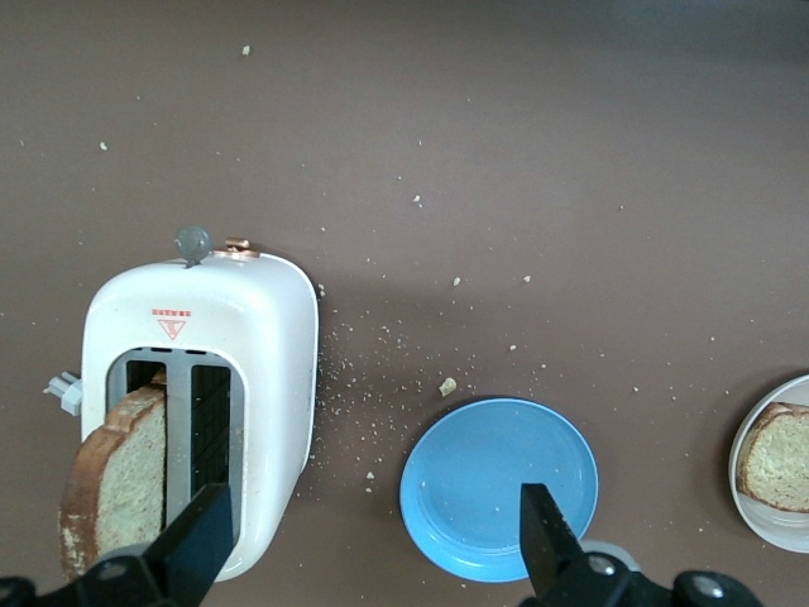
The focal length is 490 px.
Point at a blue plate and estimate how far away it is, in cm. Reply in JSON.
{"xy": [468, 468], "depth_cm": 49.9}
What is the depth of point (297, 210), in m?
0.46
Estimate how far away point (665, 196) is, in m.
0.47
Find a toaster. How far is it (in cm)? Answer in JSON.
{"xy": [223, 319], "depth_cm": 30.8}
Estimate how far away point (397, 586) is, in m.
0.53
